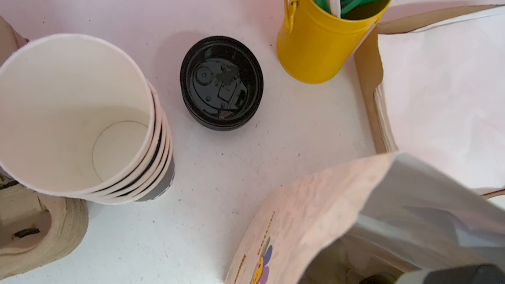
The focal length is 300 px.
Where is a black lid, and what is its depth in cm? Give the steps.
Location: (221, 77)
Edge pixels: (221, 36), (221, 129)
Apparent size = 129 − 36 = 93 px
Physical size ≈ 9.6 cm
Distance from the camera = focal length × physical size ÷ apparent size = 300 × 9.6 ÷ 93 = 31.0 cm
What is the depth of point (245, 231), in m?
0.343
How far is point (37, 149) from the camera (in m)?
0.191
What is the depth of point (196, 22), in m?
0.373
